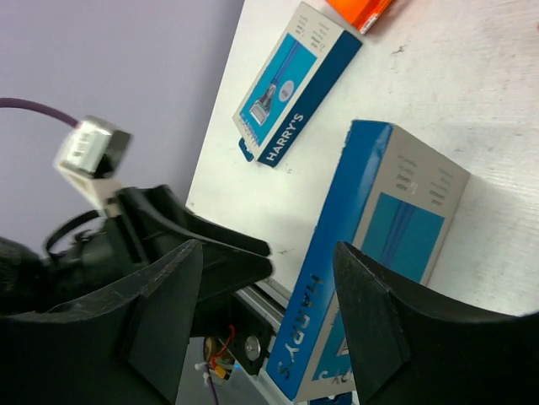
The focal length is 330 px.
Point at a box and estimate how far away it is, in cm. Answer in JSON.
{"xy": [313, 51], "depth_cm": 39.2}
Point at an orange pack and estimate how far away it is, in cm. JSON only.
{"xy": [360, 13], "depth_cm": 35.8}
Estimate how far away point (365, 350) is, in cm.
10.1
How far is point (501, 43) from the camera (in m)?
0.26
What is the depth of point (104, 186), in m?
0.25
